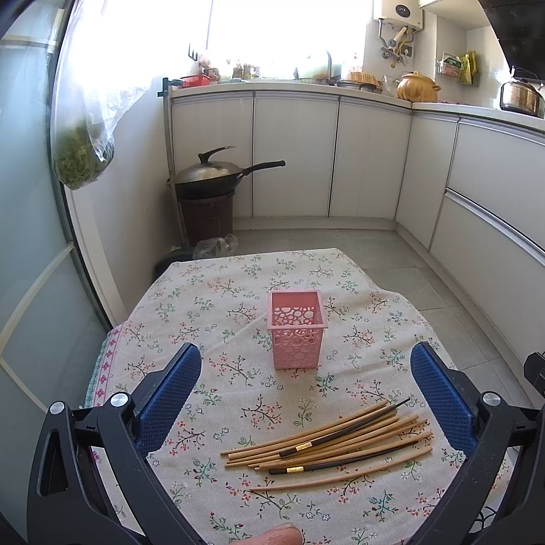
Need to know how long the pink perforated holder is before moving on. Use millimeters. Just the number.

121

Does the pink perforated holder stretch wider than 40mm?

Yes

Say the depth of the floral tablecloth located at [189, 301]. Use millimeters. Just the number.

488

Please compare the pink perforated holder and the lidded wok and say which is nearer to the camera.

pink perforated holder

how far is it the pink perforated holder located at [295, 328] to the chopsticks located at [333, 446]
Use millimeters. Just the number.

165

